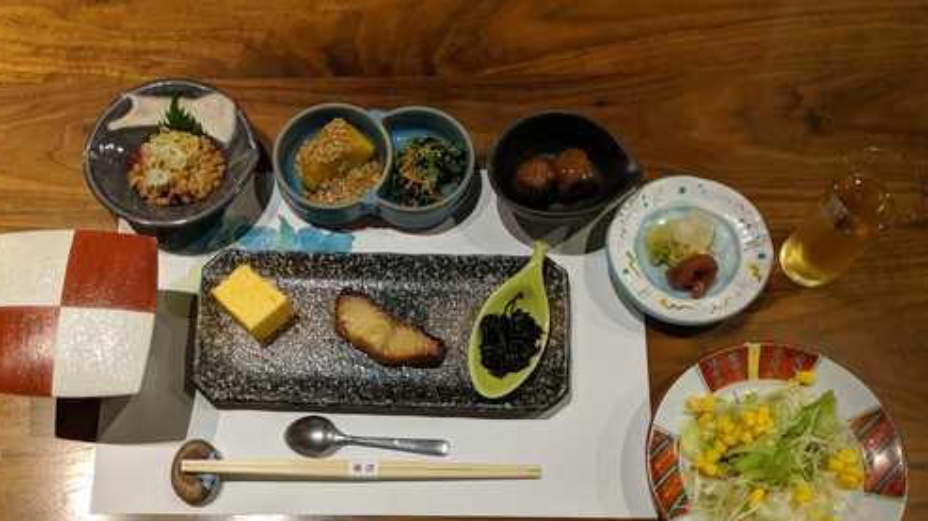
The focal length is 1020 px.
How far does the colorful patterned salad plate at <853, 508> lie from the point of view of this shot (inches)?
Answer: Around 26 in
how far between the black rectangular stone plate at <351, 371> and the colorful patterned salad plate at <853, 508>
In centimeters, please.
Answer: Around 34 cm
